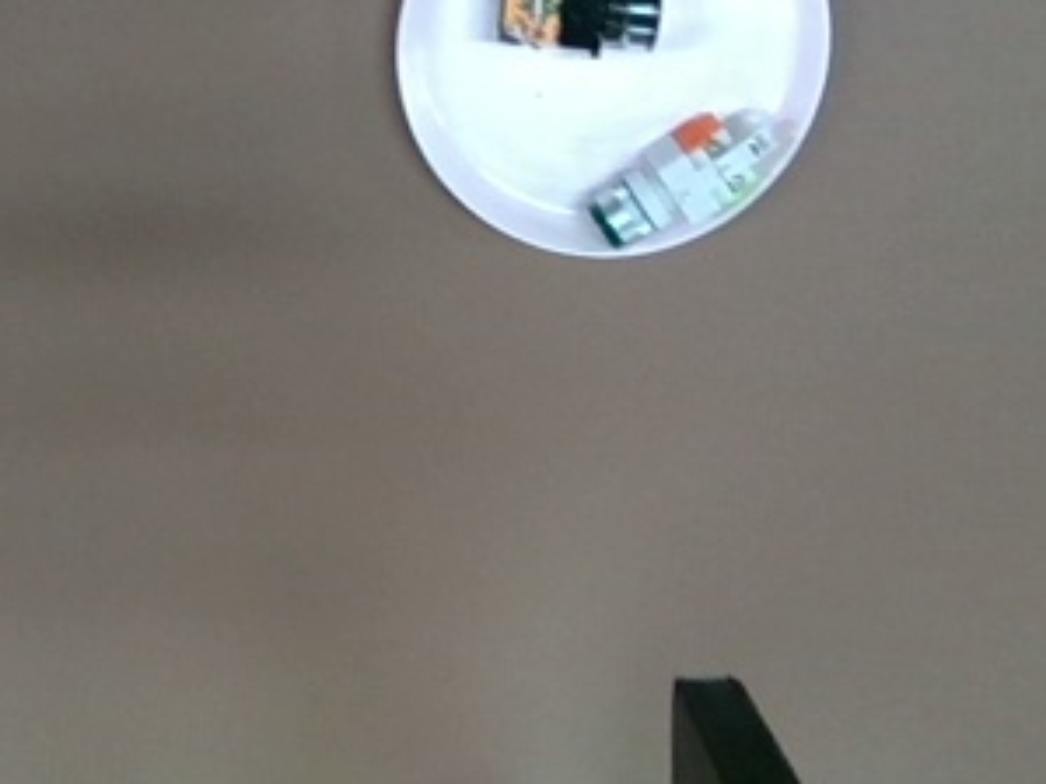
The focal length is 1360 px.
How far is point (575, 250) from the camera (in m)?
0.609
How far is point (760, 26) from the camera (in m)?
0.589
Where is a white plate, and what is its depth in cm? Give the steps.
Pixel: (529, 131)
Edges: (397, 43), (827, 43)
Apparent span = 827 - 397 = 430 px
True span: about 18.6 cm
Depth = focal length * true span / apparent span = 1360 * 18.6 / 430 = 58.8 cm
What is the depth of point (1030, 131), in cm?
60.4
